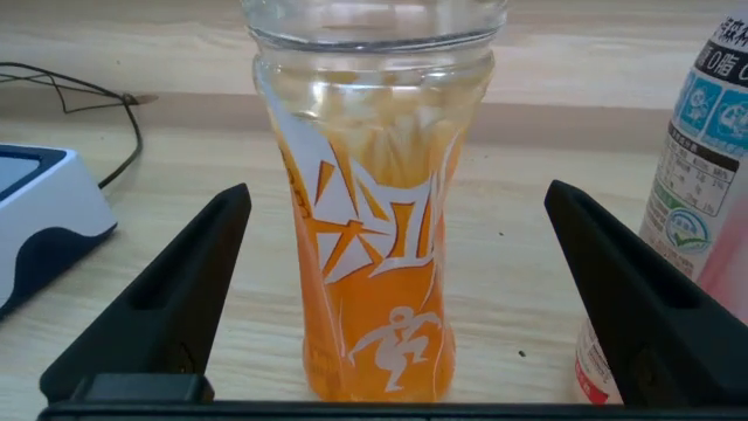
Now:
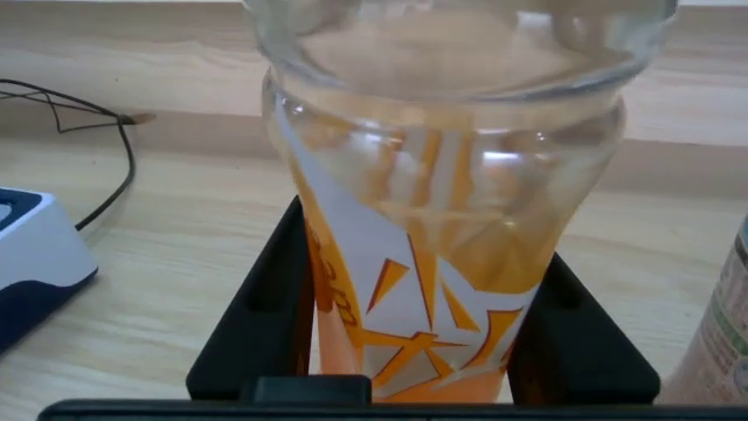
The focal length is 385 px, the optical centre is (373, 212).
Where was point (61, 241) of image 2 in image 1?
[83, 194]
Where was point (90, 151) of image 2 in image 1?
[97, 128]
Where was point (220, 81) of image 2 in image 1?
[219, 61]
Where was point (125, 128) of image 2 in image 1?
[130, 107]
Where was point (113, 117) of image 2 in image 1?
[117, 98]
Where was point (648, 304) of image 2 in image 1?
hidden
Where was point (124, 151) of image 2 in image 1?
[131, 128]
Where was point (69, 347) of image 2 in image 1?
[97, 287]
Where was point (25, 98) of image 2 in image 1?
[29, 81]
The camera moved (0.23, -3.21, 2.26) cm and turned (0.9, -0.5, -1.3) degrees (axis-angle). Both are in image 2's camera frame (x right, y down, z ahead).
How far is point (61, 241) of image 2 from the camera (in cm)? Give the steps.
Match in image 1: (83, 194)
Lens distortion: small
Corrected for the turn = (83, 194) rotated by (-0.9, 0.5, 1.3) degrees = (89, 194)
Disparity in y = 194 - 241 = -47 px
Pixels from centre = 194 - 212 = -18 px
Depth = (focal length × move down - pixels from centre × move ahead) / disparity = (385 × (-3.21) - (-18) × 2.26) / (-47) = (-1235.85 - (-40.68)) / (-47) = -1195.17 / (-47) = 25.4 cm
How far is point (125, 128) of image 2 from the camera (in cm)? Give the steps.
Match in image 1: (130, 107)
Lens distortion: small
Corrected for the turn = (130, 107) rotated by (-0.9, 0.5, 1.3) degrees = (138, 109)
Disparity in y = 109 - 128 = -19 px
Pixels from centre = 109 - 212 = -103 px
Depth = (focal length × move down - pixels from centre × move ahead) / disparity = (385 × (-3.21) - (-103) × 2.26) / (-19) = (-1235.85 - (-232.78)) / (-19) = -1003.07 / (-19) = 52.8 cm
